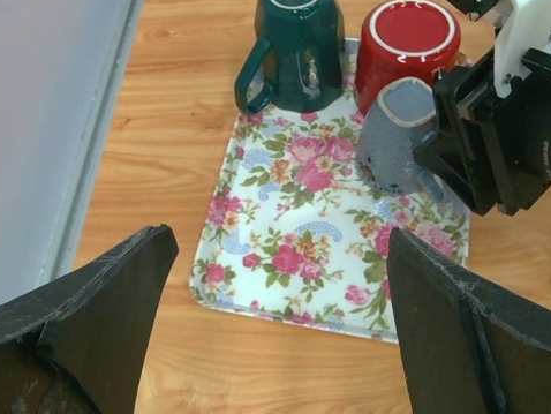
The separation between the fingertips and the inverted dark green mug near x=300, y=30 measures 0.296 m.
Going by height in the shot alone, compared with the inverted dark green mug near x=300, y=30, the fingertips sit lower.
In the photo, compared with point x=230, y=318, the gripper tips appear higher.
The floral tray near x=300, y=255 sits 0.269 m from the gripper's fingertips.
